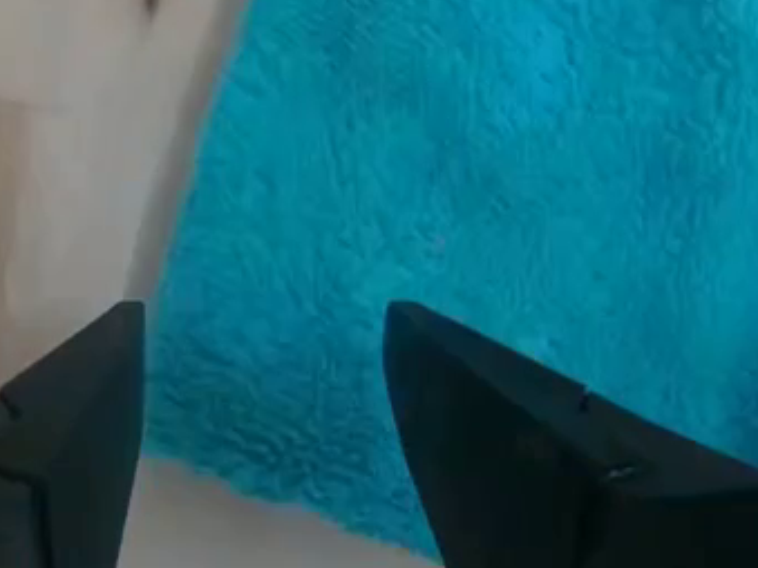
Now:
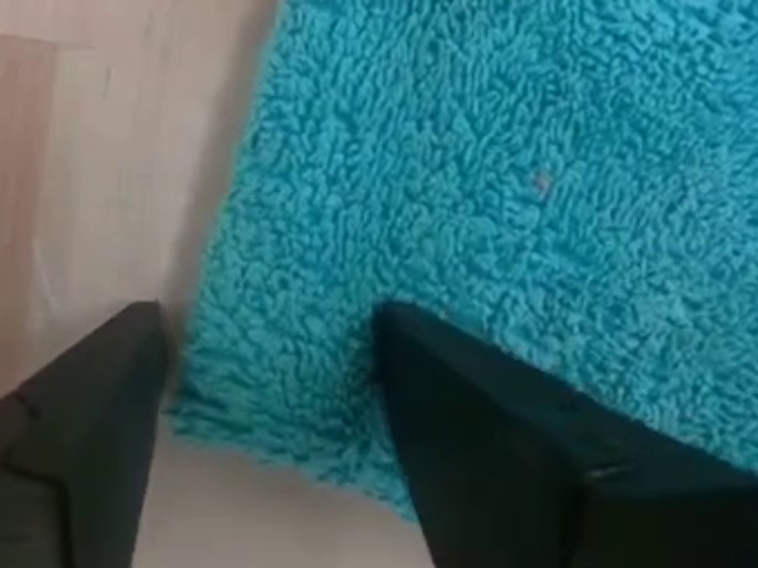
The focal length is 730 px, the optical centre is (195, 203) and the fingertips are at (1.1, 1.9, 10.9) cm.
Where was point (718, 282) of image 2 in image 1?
[573, 324]
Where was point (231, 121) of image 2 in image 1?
[175, 182]
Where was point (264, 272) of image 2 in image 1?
[196, 304]
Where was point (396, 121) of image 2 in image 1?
[311, 185]
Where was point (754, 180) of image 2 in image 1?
[596, 241]
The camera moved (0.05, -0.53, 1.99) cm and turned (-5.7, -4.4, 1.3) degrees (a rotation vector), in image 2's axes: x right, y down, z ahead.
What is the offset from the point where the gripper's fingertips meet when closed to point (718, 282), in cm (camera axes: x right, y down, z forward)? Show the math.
Same point in image 1: (573, 324)
Lens distortion: small
With the camera's turn undone = (573, 324) rotated by (5.7, 4.4, -1.3) degrees = (644, 245)
Shift in x = 644 - 718 = -74 px
Pixels from centre = 644 - 195 = 449 px
Depth = (focal length * move right - pixels from centre * move ahead) / shift = (730 * 0.05 - 449 * 1.99) / (-74) = (36.5 - 893.51) / (-74) = -857.01 / (-74) = 11.6 cm
Right of the camera = (x - centre x) * depth / focal length = (718 - 195) * 11.6 / 730 = 8.3 cm
Down from the camera = (y - centre y) * depth / focal length = (282 - 203) * 11.6 / 730 = 1.3 cm
Offset = (right, down, depth) - fingertips = (8.3, 1.3, 11.6) - (1.1, 1.9, 10.9) = (7.2, -0.6, 0.7) cm
Between the fingers? no
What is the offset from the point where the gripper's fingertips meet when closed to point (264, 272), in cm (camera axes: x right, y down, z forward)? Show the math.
Same point in image 1: (196, 304)
Lens distortion: small
With the camera's turn undone = (196, 304) rotated by (5.7, 4.4, -1.3) degrees = (253, 230)
Shift in y = 230 - 272 = -42 px
Pixels from centre = 230 - 203 = 27 px
Depth = (focal length * move down - pixels from centre * move ahead) / shift = (730 * (-0.53) - 27 * 1.99) / (-42) = (-386.9 - 53.73) / (-42) = -440.63 / (-42) = 10.5 cm
Right of the camera = (x - centre x) * depth / focal length = (264 - 195) * 10.5 / 730 = 1.0 cm
Down from the camera = (y - centre y) * depth / focal length = (272 - 203) * 10.5 / 730 = 1.0 cm
Offset = (right, down, depth) - fingertips = (1.0, 1.0, 10.5) - (1.1, 1.9, 10.9) = (-0.1, -0.9, -0.4) cm
Between the fingers? yes
